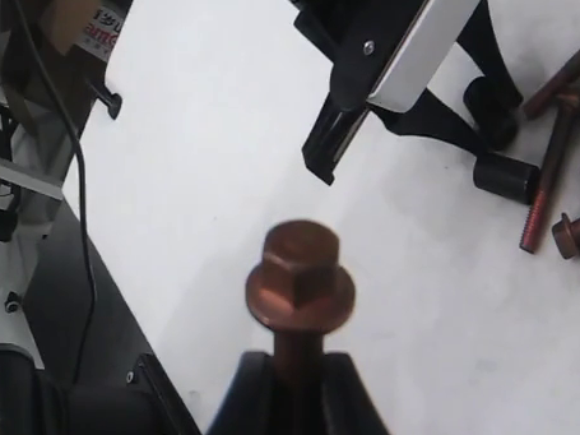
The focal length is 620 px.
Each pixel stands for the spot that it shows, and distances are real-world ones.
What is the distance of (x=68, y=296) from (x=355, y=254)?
360mm

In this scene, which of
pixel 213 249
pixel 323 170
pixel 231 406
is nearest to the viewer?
pixel 231 406

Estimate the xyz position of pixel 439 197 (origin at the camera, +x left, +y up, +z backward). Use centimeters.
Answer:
(-8.8, 1.2, -36.8)

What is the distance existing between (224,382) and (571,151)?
0.280 metres

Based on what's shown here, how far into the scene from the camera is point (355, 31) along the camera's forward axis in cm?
22.9

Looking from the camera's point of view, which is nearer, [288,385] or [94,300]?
[288,385]

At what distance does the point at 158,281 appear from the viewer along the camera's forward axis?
540mm

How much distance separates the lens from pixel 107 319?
22.81 inches

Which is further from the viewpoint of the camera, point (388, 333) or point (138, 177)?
point (138, 177)

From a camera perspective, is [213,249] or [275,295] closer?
[275,295]

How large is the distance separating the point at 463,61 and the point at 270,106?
163mm

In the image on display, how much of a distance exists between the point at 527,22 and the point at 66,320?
499mm

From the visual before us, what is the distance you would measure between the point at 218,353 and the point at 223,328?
0.019 meters

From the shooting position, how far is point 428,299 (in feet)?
1.176

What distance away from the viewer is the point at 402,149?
395mm

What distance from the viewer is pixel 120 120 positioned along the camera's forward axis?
0.645 m

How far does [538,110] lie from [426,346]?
0.143 m

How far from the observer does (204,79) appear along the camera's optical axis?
0.562 m

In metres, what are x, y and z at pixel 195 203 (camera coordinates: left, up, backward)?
(0.079, 0.012, -0.529)

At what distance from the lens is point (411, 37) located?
213mm

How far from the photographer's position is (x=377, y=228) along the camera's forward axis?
393mm

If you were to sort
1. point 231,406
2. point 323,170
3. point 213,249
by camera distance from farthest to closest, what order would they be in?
point 213,249, point 323,170, point 231,406

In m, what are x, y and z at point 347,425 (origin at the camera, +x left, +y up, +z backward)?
(-0.009, -0.031, -0.094)
